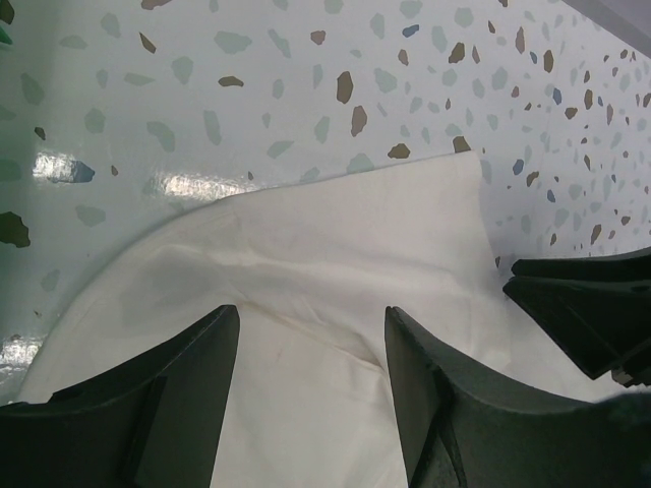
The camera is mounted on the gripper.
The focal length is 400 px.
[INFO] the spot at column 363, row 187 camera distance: 0.275 m.
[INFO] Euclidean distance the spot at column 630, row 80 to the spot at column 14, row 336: 0.564 m.
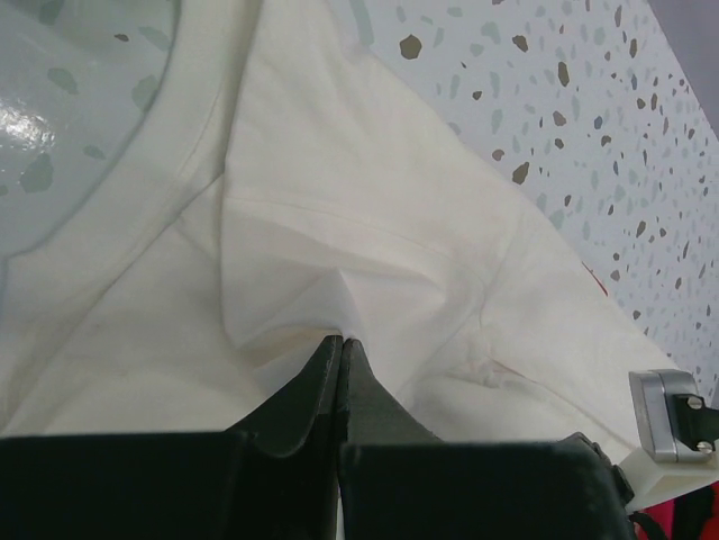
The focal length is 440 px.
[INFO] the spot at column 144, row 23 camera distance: 0.195 m.
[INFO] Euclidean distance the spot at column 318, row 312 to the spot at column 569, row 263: 0.259 m.
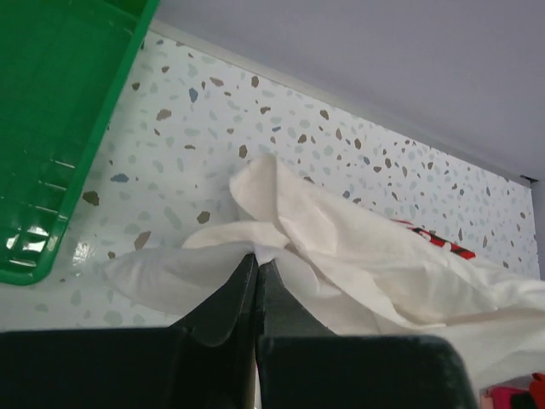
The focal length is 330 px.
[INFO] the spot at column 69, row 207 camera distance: 0.313 m.
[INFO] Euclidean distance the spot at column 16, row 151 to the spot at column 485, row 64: 0.616 m.
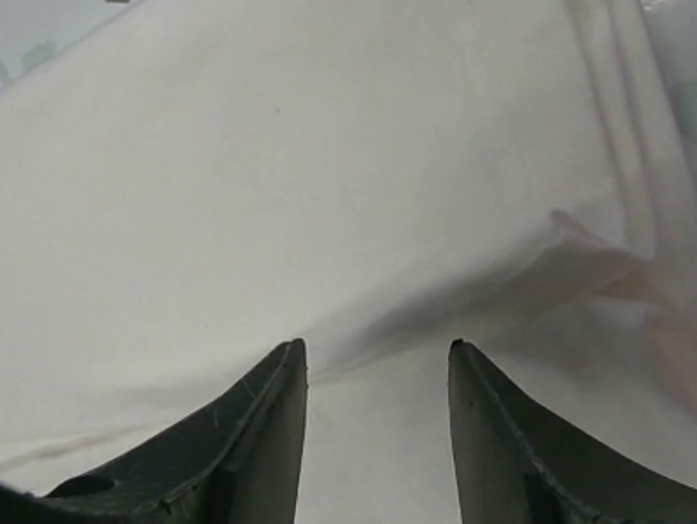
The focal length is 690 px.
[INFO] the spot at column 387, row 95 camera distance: 0.169 m.
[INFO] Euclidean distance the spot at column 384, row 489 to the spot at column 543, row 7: 0.139 m.
